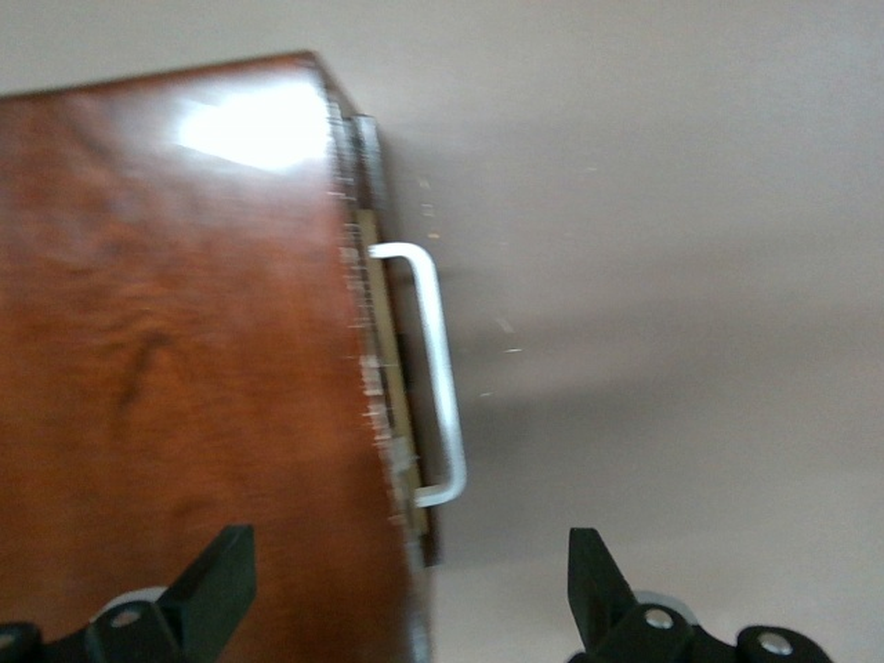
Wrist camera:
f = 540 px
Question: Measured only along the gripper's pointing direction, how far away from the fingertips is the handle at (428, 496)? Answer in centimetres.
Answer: ~17.8 cm

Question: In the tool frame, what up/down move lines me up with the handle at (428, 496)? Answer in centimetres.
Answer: 5.7 cm down

